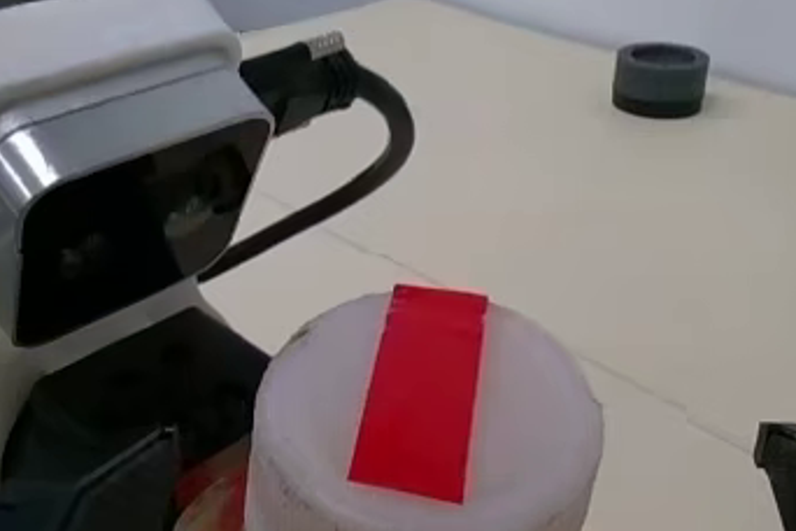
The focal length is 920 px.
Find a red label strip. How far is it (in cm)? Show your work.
Pixel: (413, 448)
Endpoints: (371, 386), (475, 399)
Apparent size = sqrt((475 - 371)**2 + (399 - 386)**2) = 105 px
True size ~ 1.2 cm
Distance from the camera = focal length * true size / apparent size = 920 * 1.2 / 105 = 10.5 cm
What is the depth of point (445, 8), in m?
0.884
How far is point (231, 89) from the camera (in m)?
0.132
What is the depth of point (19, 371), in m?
0.157
